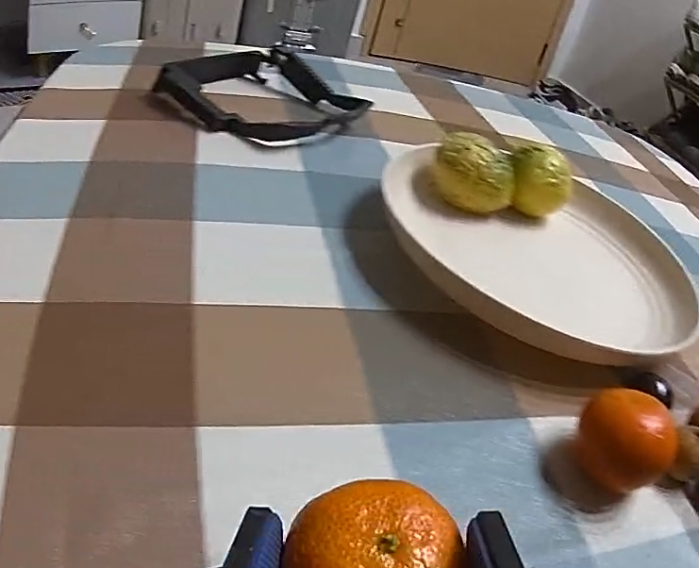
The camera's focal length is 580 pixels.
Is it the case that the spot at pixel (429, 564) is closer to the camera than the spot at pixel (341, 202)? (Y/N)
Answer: Y
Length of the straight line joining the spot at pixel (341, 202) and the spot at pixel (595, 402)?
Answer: 7.3 inches
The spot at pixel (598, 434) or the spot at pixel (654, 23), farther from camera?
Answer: the spot at pixel (654, 23)
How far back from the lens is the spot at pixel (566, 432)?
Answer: 8.8 inches
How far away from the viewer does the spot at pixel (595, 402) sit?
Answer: 7.9 inches
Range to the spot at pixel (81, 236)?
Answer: 10.1 inches
